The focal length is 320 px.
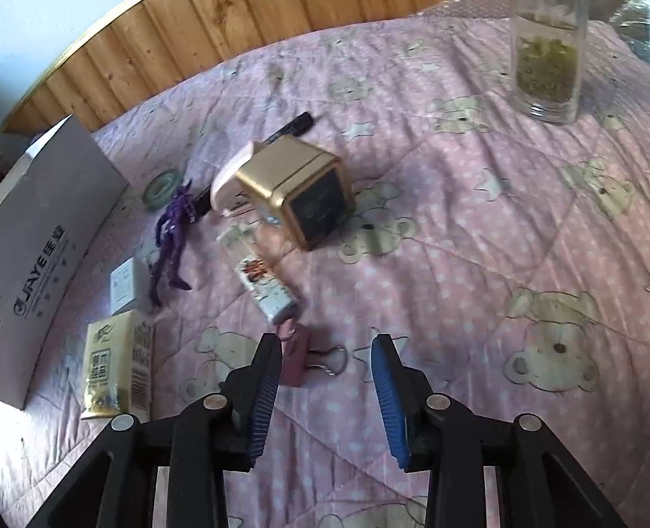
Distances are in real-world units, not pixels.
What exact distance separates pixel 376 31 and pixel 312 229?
40.1 cm

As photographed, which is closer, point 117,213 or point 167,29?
point 117,213

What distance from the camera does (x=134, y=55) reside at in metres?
0.44

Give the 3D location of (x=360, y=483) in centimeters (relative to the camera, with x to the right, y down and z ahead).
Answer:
(1.6, 9.7, 11.4)

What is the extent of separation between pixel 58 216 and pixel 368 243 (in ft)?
1.01

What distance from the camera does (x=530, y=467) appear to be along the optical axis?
48 millimetres

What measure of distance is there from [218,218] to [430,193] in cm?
15.5

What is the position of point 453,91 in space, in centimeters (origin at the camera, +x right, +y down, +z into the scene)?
(12.0, -16.0, 24.4)

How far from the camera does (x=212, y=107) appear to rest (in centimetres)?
36.7

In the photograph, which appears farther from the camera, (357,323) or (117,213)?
(117,213)

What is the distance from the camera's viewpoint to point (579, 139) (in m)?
0.18

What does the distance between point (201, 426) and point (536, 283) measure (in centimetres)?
16.1

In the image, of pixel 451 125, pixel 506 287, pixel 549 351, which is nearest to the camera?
pixel 549 351

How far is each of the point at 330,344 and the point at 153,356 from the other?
4.76 inches

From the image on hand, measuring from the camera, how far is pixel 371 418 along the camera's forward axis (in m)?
0.13

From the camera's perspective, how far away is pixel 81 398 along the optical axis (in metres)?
0.18

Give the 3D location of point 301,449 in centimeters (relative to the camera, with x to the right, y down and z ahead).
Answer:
(-1.1, 8.7, 13.0)

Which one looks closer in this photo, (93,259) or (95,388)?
(95,388)

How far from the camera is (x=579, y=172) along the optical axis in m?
0.16

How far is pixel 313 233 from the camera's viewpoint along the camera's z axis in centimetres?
18.5

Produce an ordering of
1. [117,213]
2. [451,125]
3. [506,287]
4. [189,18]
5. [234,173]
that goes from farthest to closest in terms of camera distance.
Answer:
[189,18] → [117,213] → [451,125] → [234,173] → [506,287]

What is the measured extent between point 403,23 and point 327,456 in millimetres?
552

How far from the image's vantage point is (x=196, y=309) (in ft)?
0.63
